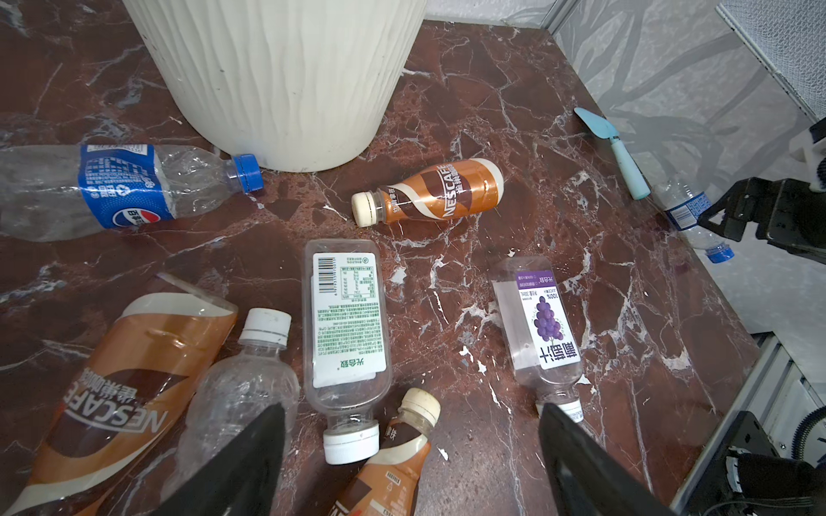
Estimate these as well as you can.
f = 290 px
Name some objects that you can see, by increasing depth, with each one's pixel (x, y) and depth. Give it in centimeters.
1. brown Nescafe bottle: [142, 375]; 16.2 cm
2. clear plastic bottle: [236, 389]; 17.7 cm
3. brown Nescafe bottle: [387, 484]; 19.7 cm
4. white ribbed bucket: [294, 85]; 20.7 cm
5. clear plastic bottle: [347, 368]; 21.6 cm
6. clear plastic bottle: [545, 356]; 27.9 cm
7. light blue trowel: [600, 127]; 52.2 cm

